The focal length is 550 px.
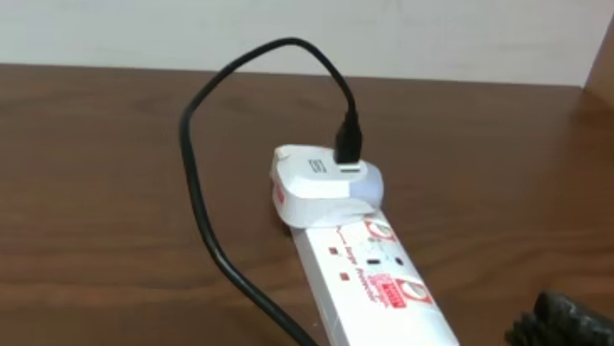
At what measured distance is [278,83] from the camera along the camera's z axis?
0.616 m

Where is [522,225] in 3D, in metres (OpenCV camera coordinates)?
(0.166, 0.041, 0.452)

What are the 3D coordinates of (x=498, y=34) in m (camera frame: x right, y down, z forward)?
(0.228, -0.168, 0.686)

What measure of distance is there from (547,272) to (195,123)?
1.021 feet

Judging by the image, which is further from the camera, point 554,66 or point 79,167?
point 554,66

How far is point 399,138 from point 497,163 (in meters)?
0.091

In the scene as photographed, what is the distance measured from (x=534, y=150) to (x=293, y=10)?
286mm

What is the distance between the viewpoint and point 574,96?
2.351 ft

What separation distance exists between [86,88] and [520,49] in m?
0.520

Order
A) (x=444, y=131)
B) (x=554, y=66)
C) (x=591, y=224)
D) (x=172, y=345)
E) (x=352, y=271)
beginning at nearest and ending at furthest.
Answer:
(x=172, y=345)
(x=352, y=271)
(x=591, y=224)
(x=444, y=131)
(x=554, y=66)

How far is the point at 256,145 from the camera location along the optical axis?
1.606 feet

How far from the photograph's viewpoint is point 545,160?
1.819 ft

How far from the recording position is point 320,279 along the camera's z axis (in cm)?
33.2

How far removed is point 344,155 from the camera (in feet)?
1.203

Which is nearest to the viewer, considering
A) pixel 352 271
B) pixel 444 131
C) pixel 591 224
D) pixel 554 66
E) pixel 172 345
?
pixel 172 345

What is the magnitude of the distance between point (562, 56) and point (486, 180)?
1.034 feet

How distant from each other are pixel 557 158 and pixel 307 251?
0.323 metres

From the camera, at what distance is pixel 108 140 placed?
45.9 centimetres

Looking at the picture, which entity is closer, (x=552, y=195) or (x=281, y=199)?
(x=281, y=199)

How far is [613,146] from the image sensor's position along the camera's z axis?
23.81 inches

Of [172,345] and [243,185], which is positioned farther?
[243,185]

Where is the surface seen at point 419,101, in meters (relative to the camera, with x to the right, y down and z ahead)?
(0.123, -0.081, 0.630)

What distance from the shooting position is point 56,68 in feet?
1.859
